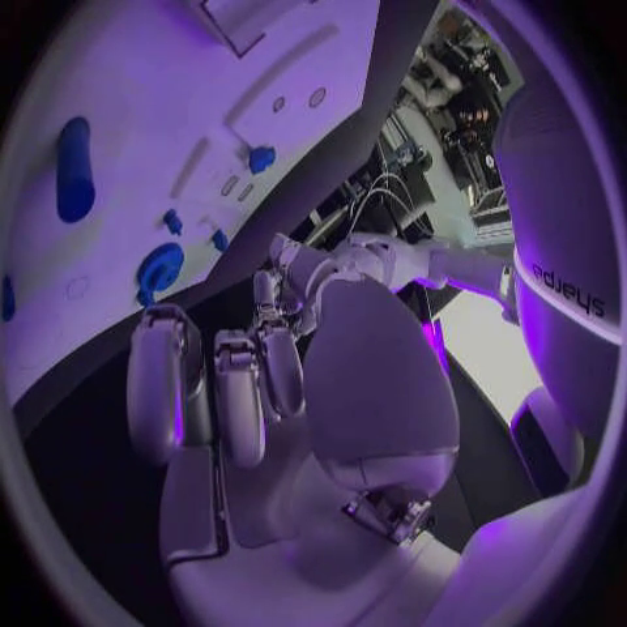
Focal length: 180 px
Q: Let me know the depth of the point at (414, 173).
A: The point at (414, 173) sits about 1075 mm away.
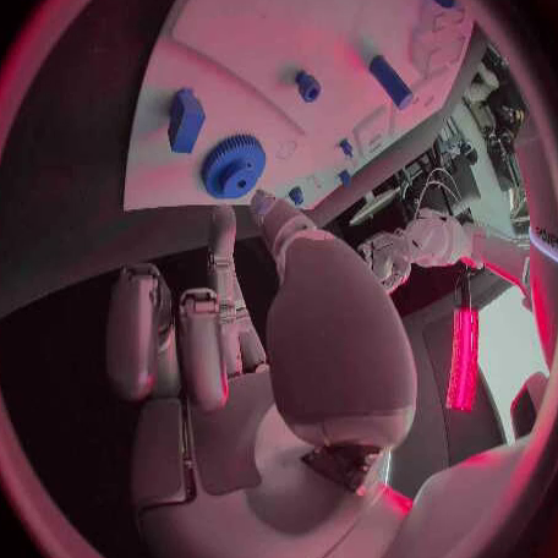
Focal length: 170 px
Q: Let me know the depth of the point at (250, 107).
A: The point at (250, 107) sits about 95 mm away.
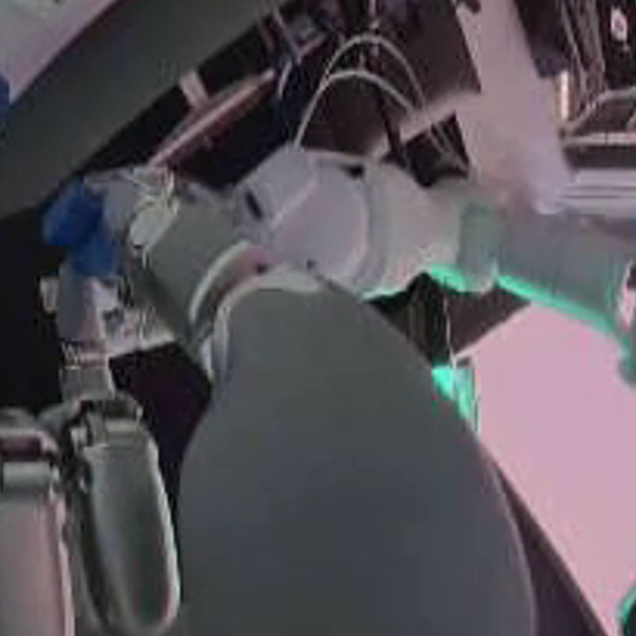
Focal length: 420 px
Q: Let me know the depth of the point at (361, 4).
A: The point at (361, 4) sits about 674 mm away.
